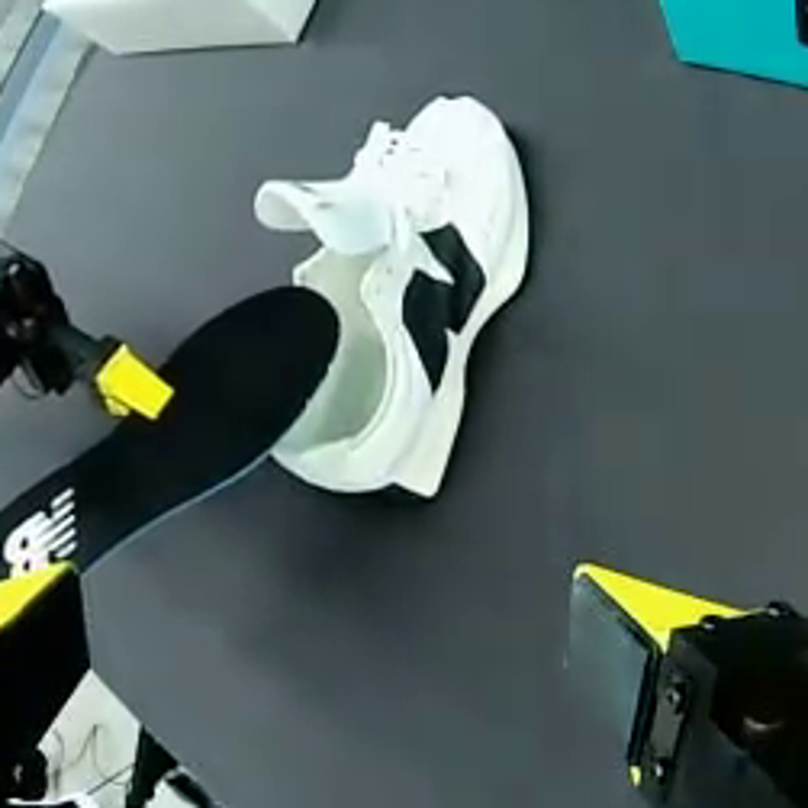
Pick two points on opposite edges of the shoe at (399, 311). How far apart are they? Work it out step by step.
True size ≈ 24.6 cm
Edge pixels: (385, 128), (413, 491)
Apparent size = √((413 − 385)² + (491 − 128)²) = 364 px
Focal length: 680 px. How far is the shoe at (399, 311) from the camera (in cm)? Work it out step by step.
Depth = focal length × true size ÷ apparent size = 680 × 24.6 ÷ 364 = 46.0 cm
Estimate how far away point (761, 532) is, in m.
0.319
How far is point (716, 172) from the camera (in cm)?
38.5
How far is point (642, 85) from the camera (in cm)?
42.9
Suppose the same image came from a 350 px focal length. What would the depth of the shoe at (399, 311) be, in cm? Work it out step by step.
Depth = focal length × true size ÷ apparent size = 350 × 24.6 ÷ 364 = 23.7 cm
